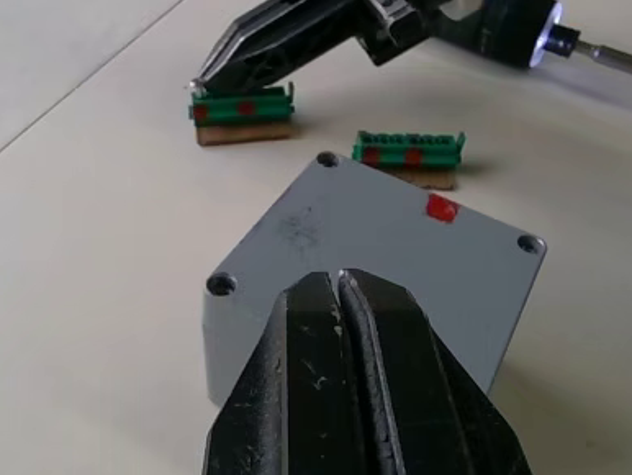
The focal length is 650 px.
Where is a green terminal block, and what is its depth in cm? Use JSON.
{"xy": [259, 115], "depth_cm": 29.3}
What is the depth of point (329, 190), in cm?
20.1
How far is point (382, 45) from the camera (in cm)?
27.3
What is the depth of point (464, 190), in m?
0.288
